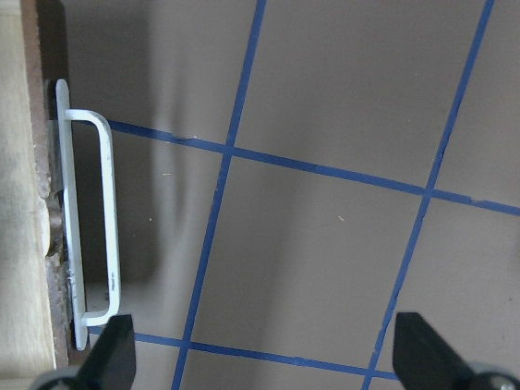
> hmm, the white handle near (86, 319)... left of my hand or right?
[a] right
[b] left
[b]
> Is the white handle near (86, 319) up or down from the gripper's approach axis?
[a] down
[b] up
[a]
